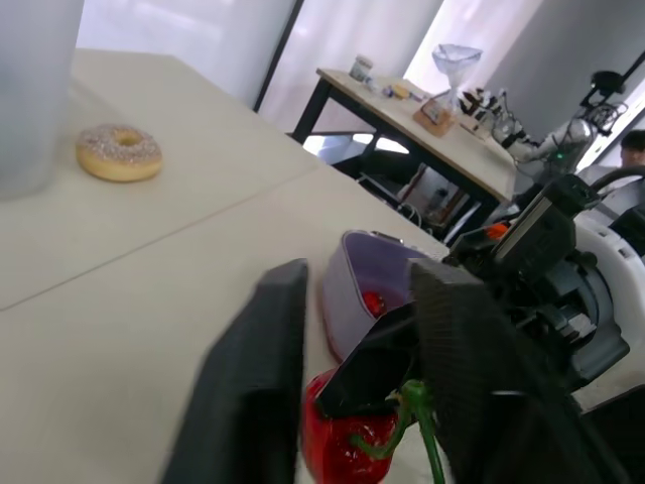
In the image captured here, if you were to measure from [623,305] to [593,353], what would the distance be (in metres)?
0.021

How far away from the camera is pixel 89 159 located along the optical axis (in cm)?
40.0

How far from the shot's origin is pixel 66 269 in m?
0.313

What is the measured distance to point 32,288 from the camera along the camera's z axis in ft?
0.942

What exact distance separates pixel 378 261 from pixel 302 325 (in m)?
0.394

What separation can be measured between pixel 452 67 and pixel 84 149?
1236 millimetres

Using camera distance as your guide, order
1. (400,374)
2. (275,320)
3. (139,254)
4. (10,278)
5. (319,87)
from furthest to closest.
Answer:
(319,87)
(139,254)
(10,278)
(400,374)
(275,320)

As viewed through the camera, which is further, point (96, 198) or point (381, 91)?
point (381, 91)

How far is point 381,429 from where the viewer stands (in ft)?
0.385

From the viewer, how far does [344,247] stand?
0.381 meters

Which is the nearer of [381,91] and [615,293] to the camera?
[615,293]

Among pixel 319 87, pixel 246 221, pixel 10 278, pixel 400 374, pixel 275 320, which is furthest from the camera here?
pixel 319 87

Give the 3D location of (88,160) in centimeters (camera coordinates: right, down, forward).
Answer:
(-24.0, -8.2, 40.0)

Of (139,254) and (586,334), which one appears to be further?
(139,254)

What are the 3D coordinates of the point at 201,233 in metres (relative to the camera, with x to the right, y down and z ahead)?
(-0.130, -0.009, 0.419)

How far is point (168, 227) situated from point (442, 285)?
37.5 cm

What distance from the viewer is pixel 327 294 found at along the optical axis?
0.391 metres

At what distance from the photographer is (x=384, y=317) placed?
12.9cm

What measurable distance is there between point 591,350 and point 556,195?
0.188 ft

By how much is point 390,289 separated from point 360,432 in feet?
1.211

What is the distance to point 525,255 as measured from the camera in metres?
0.146

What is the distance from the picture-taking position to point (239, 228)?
0.457 meters

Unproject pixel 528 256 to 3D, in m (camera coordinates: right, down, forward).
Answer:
(0.076, 0.006, 0.145)
